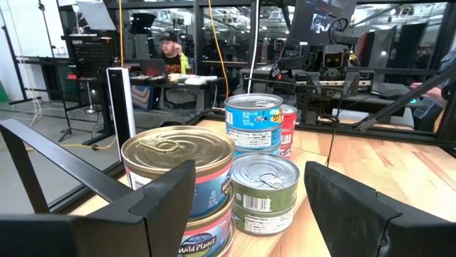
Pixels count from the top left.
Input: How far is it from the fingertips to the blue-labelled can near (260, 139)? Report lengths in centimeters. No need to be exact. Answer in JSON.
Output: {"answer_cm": 21}
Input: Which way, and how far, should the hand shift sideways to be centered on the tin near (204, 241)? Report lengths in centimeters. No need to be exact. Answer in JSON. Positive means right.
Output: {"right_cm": -3}
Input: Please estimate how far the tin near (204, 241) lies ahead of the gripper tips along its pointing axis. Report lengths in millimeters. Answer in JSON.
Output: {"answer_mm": 34}
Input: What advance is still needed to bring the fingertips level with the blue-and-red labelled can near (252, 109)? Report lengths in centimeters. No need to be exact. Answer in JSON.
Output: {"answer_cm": 20}
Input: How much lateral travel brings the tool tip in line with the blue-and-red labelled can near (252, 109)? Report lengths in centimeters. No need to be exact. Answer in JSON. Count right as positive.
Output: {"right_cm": 2}
